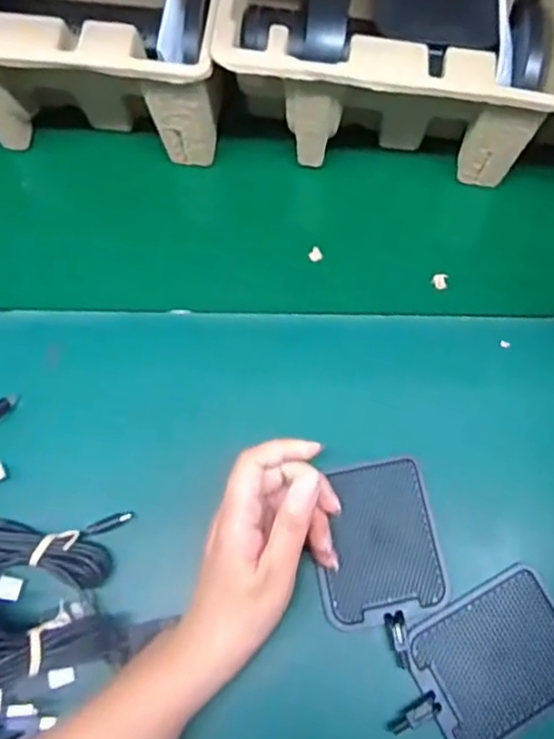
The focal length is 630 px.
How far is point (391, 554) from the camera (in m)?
0.393
